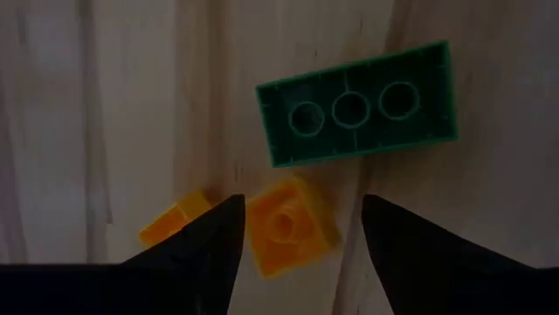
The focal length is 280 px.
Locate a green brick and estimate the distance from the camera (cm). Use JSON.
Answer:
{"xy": [358, 105], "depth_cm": 9.9}

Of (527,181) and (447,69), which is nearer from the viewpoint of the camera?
(447,69)

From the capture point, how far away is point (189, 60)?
132 millimetres

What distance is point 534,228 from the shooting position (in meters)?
0.115

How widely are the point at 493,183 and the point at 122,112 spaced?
177 mm

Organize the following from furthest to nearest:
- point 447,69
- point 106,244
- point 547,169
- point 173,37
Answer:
point 106,244 → point 173,37 → point 547,169 → point 447,69

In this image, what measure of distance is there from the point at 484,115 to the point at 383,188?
48mm

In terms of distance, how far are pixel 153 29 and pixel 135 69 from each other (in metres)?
0.022

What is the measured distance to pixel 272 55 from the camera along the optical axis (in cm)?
12.3

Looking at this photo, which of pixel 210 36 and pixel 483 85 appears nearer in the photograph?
pixel 483 85

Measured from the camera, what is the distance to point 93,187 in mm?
167

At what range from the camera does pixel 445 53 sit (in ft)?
0.288

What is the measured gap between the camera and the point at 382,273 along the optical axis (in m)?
0.091

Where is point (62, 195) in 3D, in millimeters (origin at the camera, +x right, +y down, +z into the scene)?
(-137, 22, 175)

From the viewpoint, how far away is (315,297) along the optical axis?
0.149 metres

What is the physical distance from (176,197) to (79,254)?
3.65 inches

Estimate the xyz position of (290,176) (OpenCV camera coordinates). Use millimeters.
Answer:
(4, 8, 134)

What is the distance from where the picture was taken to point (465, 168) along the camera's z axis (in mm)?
115
